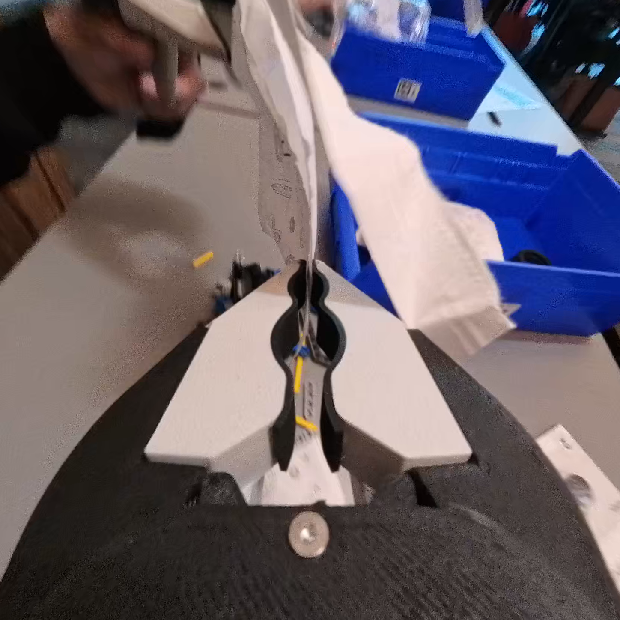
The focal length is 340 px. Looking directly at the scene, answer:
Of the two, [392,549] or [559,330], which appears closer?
[392,549]

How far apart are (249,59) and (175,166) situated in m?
0.361

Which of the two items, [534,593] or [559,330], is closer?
[534,593]

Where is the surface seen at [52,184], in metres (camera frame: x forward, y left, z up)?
(0.767, 0.583, 0.287)

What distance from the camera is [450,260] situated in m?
0.126

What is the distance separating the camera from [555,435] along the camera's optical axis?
29.0cm

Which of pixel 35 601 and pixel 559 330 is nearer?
pixel 35 601

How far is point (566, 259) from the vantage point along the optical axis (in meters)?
0.404

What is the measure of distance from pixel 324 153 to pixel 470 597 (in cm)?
11.9

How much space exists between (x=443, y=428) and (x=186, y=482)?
0.049 metres

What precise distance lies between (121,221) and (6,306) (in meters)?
0.127

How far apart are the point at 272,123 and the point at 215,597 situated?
0.124 metres

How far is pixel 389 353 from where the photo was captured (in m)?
0.087

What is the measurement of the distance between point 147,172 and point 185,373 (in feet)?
1.340

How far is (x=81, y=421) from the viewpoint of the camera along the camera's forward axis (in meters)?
0.242

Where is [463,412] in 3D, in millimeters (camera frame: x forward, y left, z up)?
(73, -32, -21)

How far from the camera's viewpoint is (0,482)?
0.215 metres

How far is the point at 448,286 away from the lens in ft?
0.414

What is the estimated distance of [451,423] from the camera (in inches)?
2.79

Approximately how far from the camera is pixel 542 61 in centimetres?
311.6

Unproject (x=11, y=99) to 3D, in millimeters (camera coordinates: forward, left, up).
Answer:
(240, 214, 152)
